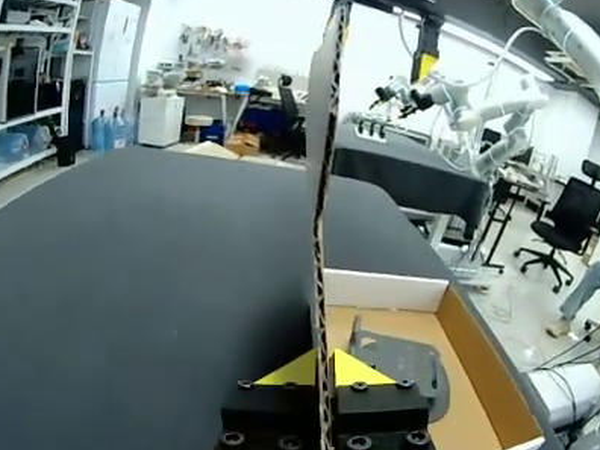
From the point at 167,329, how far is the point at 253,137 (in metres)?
3.95

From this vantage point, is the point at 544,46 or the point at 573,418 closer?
the point at 573,418

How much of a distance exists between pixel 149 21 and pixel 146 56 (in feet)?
1.80

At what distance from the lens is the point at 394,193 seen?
1289mm

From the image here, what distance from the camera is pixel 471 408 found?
0.19 metres

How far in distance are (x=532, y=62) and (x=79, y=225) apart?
19.694 ft

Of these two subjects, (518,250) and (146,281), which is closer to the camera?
(146,281)

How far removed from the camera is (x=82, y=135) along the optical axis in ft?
10.39

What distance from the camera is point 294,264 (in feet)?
1.18

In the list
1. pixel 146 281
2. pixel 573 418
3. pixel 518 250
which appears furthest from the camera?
pixel 518 250

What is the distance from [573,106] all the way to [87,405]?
7202mm

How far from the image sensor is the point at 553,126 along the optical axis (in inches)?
176.60

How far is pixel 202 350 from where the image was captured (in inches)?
8.72

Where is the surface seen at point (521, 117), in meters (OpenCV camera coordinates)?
(1.134, -0.578, 1.302)

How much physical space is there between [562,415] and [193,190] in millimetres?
1183

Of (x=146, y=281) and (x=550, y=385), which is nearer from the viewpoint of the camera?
(x=146, y=281)

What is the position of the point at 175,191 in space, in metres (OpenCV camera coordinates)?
(-0.206, -0.056, 0.497)

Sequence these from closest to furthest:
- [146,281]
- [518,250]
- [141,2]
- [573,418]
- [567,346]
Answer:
[146,281], [573,418], [567,346], [518,250], [141,2]

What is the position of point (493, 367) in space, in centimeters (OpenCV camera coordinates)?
(15.6, 11.6, 20.8)

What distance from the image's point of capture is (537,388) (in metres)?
0.70

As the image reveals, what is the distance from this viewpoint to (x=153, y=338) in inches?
8.69

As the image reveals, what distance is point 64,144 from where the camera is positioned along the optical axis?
265.7 centimetres

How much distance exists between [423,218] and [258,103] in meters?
3.12
